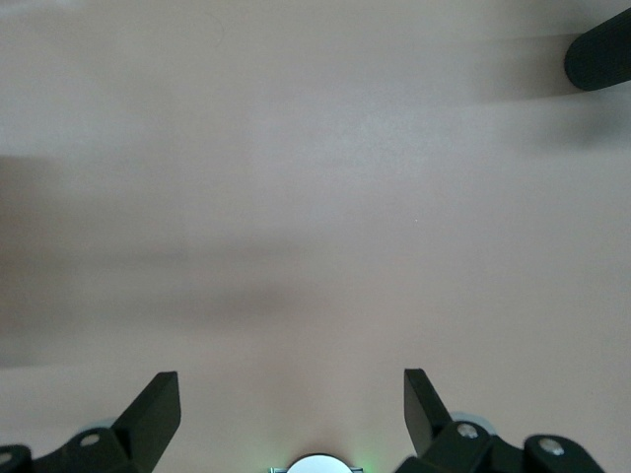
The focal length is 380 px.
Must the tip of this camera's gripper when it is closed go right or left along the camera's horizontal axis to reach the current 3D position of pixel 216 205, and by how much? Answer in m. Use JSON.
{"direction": "left", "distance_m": 0.169}

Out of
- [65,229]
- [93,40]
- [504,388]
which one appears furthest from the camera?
[504,388]

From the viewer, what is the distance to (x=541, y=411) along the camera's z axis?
0.735 meters

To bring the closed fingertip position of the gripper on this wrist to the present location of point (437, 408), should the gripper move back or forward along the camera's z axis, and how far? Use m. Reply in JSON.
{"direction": "back", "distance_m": 0.046}

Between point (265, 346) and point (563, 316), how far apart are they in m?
0.559

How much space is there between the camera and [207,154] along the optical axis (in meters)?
0.662

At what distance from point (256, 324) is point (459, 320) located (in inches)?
14.86

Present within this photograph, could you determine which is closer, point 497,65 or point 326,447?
point 497,65

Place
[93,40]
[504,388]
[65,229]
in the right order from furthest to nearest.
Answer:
[504,388] > [65,229] > [93,40]

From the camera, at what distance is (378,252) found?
688 millimetres

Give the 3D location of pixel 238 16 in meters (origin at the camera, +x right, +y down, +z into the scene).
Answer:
(-0.132, -0.368, 0.628)

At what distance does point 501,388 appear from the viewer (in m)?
0.728

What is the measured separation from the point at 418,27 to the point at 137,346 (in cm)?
75.8

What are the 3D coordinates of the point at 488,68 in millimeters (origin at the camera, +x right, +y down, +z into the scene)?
(289, -287, 641)

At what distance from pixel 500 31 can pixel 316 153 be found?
36.7cm

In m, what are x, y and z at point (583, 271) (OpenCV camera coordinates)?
(0.486, 0.061, 0.693)

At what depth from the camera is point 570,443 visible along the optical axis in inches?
3.79

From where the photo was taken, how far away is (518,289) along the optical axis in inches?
27.48

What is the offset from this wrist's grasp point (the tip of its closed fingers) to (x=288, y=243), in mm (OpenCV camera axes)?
(-42, -49, 522)

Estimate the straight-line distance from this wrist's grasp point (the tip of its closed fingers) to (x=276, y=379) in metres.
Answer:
0.603

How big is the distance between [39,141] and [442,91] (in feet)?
2.300

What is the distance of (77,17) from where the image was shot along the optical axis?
62.9cm

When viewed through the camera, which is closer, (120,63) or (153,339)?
(120,63)

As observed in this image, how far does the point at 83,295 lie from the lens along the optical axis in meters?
0.701

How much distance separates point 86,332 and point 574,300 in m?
0.913

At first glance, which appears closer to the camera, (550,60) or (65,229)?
(550,60)

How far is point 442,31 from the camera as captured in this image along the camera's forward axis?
0.632m
